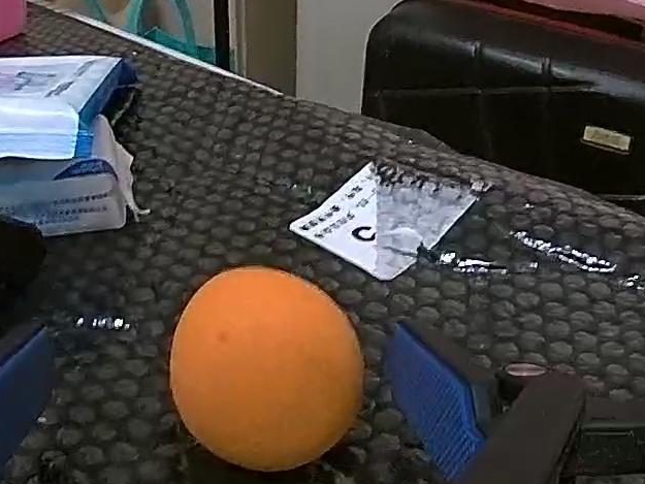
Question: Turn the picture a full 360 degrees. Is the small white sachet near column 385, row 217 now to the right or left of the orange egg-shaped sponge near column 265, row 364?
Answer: Right.

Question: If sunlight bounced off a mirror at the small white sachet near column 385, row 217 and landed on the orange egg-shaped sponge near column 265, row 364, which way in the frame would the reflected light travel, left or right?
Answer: Left.

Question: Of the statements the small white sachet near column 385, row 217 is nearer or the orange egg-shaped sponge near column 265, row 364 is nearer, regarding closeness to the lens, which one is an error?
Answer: The small white sachet is nearer.

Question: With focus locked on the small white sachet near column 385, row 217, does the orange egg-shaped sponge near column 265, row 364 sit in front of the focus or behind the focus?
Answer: In front of the focus.

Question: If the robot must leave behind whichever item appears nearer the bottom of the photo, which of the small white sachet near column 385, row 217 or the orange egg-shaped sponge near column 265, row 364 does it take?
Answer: The small white sachet.

